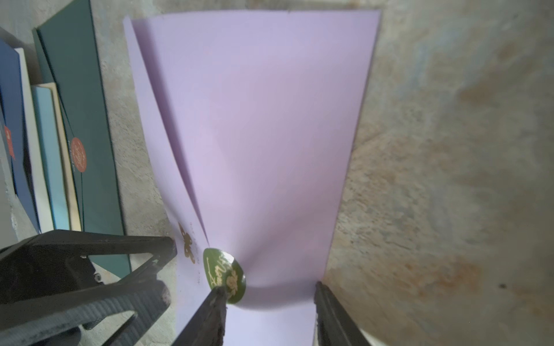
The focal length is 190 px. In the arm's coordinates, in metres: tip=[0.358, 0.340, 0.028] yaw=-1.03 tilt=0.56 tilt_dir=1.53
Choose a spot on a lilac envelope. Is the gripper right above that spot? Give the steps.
Lilac envelope: at (251, 82)
Spot straight below the gripper: (279, 281)
Error right in the picture ≈ -0.011 m
Error up in the picture ≈ 0.092 m
Picture right, in the arm's axes = (cos(yaw), sin(yaw)) = (cos(-1.03), sin(-1.03)) = (0.515, -0.857)
Picture up, in the arm's axes = (-sin(yaw), cos(yaw)) = (0.857, 0.515)
Move = error right * picture right + error up * picture up = -0.011 * (0.515, -0.857) + 0.092 * (0.857, 0.515) = (0.073, 0.057) m
Goal = tip + move = (0.358, 0.340) + (0.073, 0.057) = (0.431, 0.397) m
Length of the move = sqrt(0.073^2 + 0.057^2) = 0.093 m
Lined up (within 0.02 m)? 0.093 >= 0.02, so no
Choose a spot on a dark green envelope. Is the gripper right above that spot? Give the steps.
Dark green envelope: at (64, 37)
Spot straight below the gripper: (279, 281)
Error right in the picture ≈ -0.195 m
Error up in the picture ≈ 0.150 m
Picture right, in the arm's axes = (cos(yaw), sin(yaw)) = (cos(-1.03), sin(-1.03)) = (0.515, -0.857)
Picture up, in the arm's axes = (-sin(yaw), cos(yaw)) = (0.857, 0.515)
Move = error right * picture right + error up * picture up = -0.195 * (0.515, -0.857) + 0.150 * (0.857, 0.515) = (0.028, 0.244) m
Goal = tip + move = (0.358, 0.340) + (0.028, 0.244) = (0.386, 0.584) m
Length of the move = sqrt(0.028^2 + 0.244^2) = 0.246 m
Lined up (within 0.02 m)? 0.246 >= 0.02, so no
